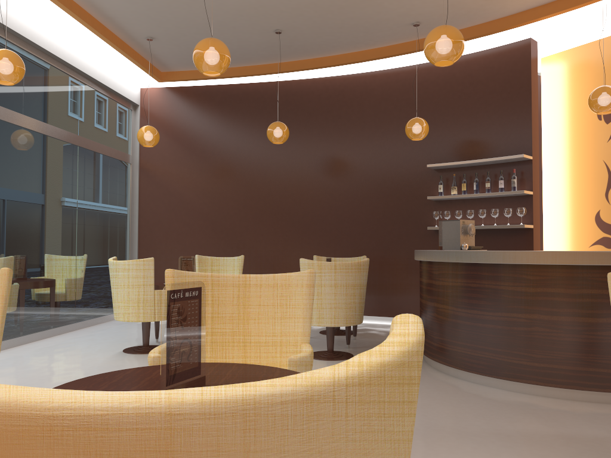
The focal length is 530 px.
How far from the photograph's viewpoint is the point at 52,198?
6629 millimetres

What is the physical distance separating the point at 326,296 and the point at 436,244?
289cm

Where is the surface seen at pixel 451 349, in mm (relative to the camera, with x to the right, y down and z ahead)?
(1266, 1044, 4573)

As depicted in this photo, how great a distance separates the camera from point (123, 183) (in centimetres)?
849

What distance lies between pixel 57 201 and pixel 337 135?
4084 mm

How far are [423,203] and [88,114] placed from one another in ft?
16.1

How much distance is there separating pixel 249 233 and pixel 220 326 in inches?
233

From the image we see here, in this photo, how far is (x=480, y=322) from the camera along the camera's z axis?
431 cm

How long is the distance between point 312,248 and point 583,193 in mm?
3854

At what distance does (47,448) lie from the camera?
46 cm

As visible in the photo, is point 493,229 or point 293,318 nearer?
point 293,318

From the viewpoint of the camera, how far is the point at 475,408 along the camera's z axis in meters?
3.71

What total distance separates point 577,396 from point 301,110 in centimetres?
585

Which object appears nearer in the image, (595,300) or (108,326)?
(595,300)

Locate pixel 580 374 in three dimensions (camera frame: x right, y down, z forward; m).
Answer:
(2.00, 1.06, 3.85)

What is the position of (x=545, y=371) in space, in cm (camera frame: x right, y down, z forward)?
(180, 106, 396)

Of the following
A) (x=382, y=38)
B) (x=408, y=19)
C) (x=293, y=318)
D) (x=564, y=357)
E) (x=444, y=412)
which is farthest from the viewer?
(x=382, y=38)

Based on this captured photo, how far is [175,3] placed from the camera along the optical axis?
625 cm

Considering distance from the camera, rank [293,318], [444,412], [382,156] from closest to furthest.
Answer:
[293,318] → [444,412] → [382,156]

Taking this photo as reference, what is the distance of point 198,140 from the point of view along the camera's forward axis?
8.73m

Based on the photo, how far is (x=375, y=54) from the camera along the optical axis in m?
7.63

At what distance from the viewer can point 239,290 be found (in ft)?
8.81
